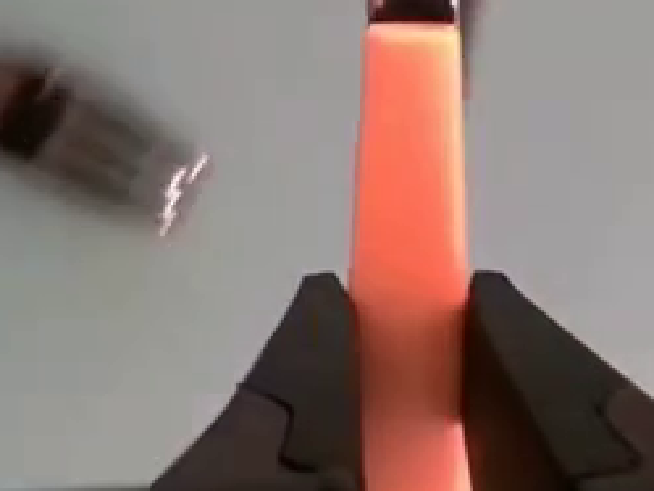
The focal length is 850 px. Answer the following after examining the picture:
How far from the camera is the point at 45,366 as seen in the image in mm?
222

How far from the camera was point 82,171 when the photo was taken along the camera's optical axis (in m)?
0.208

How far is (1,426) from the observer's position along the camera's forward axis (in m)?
0.221

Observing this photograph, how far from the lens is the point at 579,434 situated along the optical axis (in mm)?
69

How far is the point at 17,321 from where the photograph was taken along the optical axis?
0.217m

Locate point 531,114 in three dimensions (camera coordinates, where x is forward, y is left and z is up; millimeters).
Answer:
(273, -65, 42)

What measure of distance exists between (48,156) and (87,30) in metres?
0.034

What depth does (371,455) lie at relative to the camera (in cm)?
10.1

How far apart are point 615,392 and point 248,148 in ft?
0.555

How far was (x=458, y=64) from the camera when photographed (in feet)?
0.302

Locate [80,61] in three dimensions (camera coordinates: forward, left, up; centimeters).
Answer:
(21.0, 6.2, 4.6)

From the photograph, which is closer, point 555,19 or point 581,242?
point 555,19

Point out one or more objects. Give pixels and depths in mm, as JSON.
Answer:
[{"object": "orange-handled fork", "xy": [405, 195], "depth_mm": 94}]

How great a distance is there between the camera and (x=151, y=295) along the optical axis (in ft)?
0.756

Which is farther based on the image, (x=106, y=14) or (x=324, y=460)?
(x=106, y=14)

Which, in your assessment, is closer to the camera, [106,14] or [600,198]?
[106,14]

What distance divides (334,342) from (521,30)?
0.664 ft

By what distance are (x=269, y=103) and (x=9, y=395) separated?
0.102m
